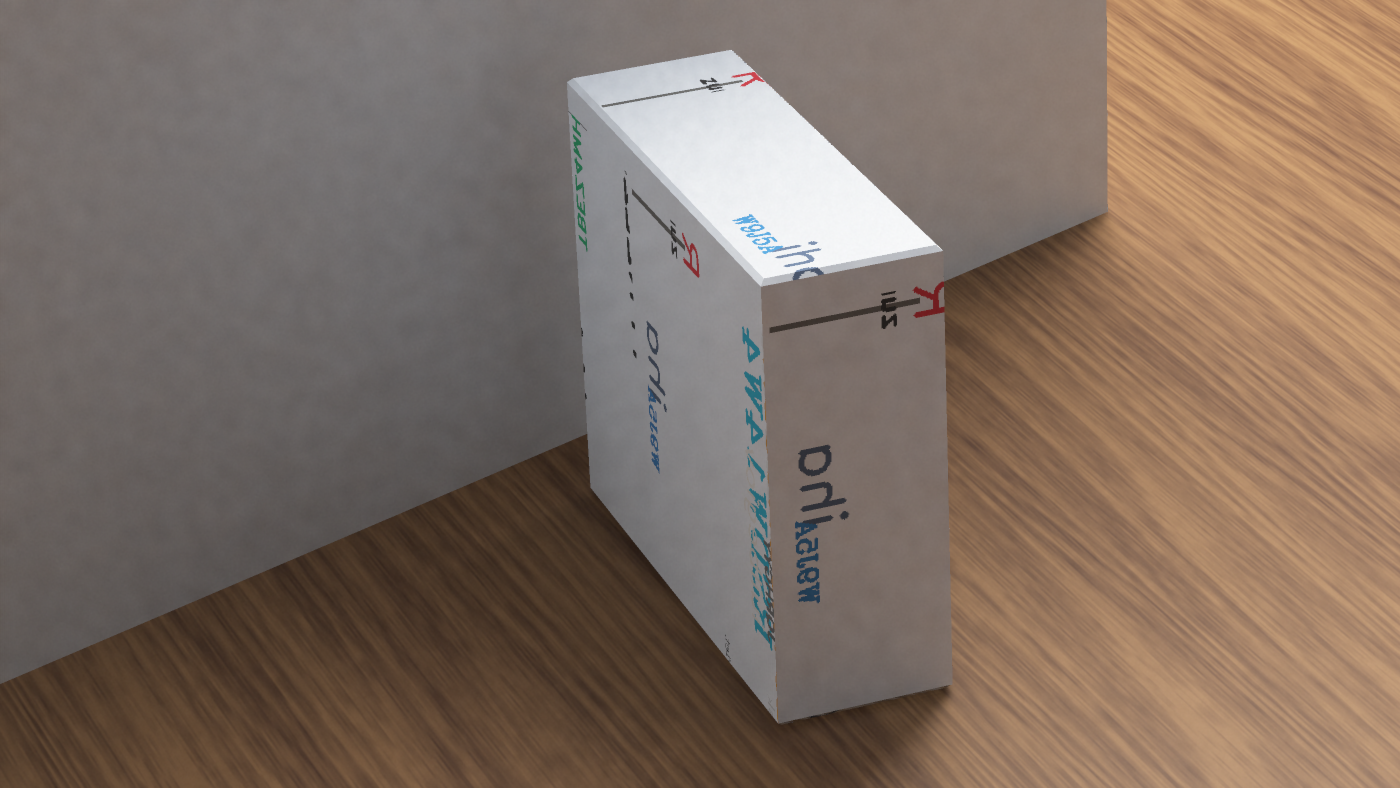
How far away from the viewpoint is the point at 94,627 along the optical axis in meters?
0.739

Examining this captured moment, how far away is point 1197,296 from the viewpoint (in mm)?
835

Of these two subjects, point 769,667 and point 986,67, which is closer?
point 769,667

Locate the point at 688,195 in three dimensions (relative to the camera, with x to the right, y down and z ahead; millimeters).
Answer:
(-2, -29, 704)

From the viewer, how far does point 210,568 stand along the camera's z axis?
75.1 cm

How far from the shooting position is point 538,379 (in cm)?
78.6

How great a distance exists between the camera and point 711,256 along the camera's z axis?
69.5cm

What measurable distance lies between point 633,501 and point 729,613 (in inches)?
1.67

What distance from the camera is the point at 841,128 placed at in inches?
32.12

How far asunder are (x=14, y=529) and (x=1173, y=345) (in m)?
0.208

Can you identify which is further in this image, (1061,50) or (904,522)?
(1061,50)

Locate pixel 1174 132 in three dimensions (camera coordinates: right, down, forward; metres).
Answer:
(0.089, -0.049, 0.900)

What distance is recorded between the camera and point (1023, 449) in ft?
2.578

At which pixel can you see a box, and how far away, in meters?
(764, 382), 0.683 meters

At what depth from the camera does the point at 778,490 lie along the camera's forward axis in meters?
0.691

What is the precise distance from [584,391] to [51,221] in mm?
117

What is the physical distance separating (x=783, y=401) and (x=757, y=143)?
0.171 ft

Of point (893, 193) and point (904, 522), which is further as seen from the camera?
point (893, 193)
